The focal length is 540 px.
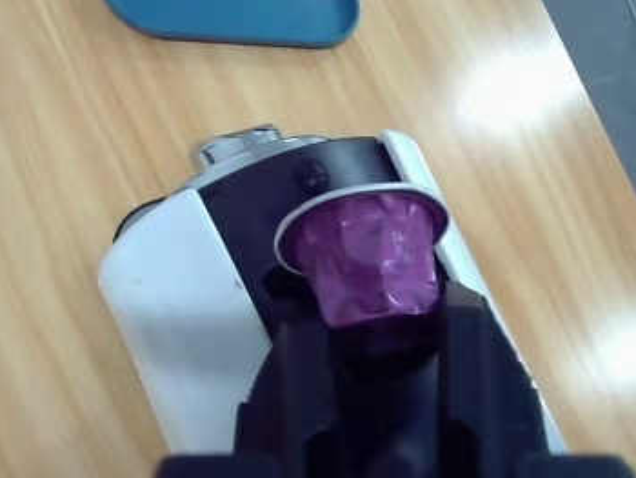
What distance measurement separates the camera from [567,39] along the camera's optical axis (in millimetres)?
1630

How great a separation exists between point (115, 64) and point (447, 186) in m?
0.232

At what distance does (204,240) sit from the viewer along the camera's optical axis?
125 millimetres

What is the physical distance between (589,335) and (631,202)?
13.6cm

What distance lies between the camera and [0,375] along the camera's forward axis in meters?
0.297

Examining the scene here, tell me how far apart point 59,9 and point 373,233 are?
0.342 metres

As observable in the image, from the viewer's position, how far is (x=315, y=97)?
403 mm

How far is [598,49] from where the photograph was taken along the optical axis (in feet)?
5.429

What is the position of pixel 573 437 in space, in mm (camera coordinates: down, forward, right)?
(145, 364, 188)

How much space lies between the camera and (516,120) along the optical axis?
44.7 centimetres

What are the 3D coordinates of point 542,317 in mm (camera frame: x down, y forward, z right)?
(58, 393, 171)

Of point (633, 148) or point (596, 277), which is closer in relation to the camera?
point (596, 277)

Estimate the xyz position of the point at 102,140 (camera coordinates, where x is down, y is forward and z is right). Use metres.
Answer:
(-0.056, 0.354, -0.126)

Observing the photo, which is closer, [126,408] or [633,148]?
[126,408]

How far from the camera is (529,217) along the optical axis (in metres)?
0.420

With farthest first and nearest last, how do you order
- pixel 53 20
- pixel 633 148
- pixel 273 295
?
pixel 633 148 > pixel 53 20 > pixel 273 295

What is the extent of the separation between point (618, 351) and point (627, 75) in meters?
1.562

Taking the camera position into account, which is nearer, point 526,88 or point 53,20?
point 53,20

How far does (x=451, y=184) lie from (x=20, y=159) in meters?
0.275

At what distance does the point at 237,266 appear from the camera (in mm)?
123

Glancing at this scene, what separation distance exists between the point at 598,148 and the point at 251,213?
432mm

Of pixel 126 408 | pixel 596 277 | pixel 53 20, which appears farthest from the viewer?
pixel 596 277

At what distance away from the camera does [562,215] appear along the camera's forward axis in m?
0.429
